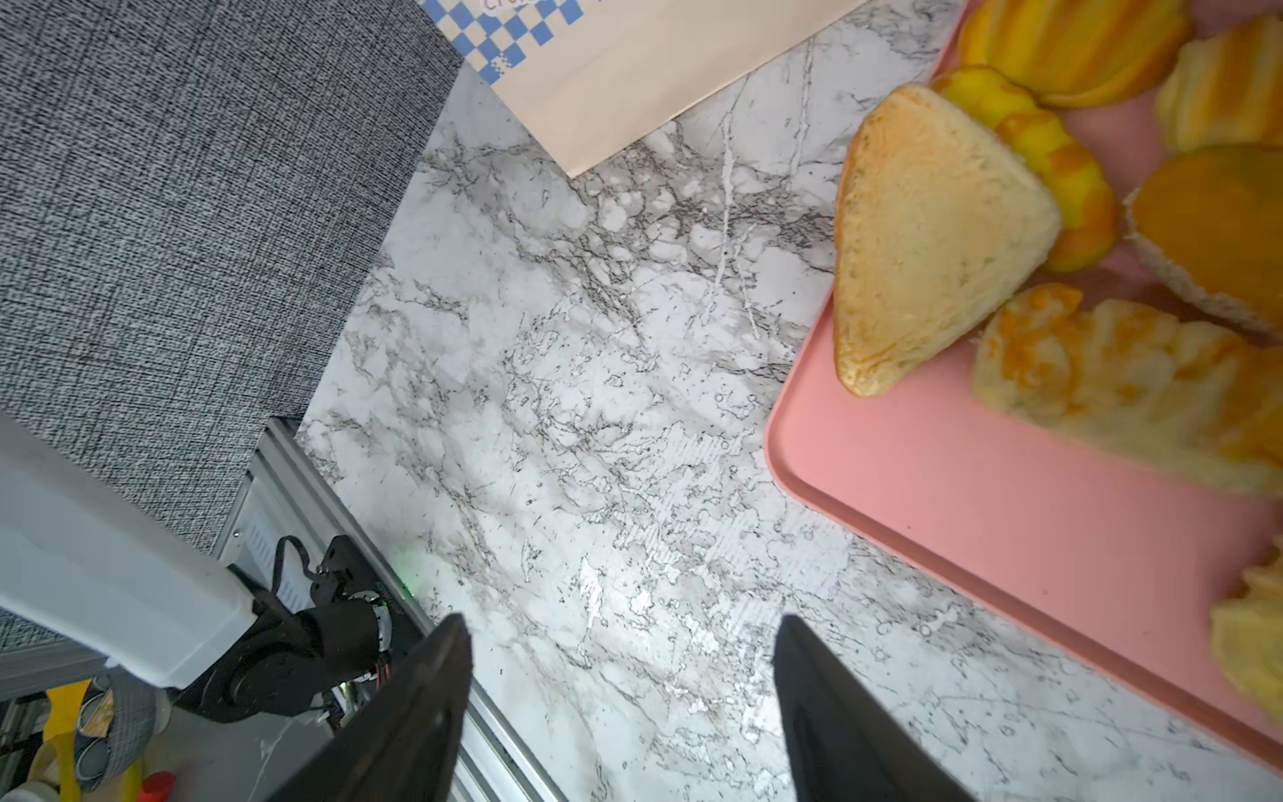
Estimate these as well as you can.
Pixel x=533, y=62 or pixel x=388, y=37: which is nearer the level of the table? Pixel x=388, y=37 is lower.
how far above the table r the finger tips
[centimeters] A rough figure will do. The drop is 21 cm.
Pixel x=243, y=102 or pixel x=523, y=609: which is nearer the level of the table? Pixel x=523, y=609 is lower.
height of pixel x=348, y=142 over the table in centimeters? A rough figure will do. Its height is 4 cm.
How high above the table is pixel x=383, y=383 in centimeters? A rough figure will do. Its height is 0 cm.
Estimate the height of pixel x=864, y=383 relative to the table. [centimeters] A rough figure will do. It's 3 cm up.
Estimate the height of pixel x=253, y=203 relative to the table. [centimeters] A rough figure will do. It's 10 cm up.
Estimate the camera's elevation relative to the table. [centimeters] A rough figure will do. The camera is at 30 cm.
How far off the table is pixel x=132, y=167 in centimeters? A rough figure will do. It's 18 cm up.
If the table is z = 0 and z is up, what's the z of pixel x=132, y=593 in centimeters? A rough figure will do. It's 19 cm up.
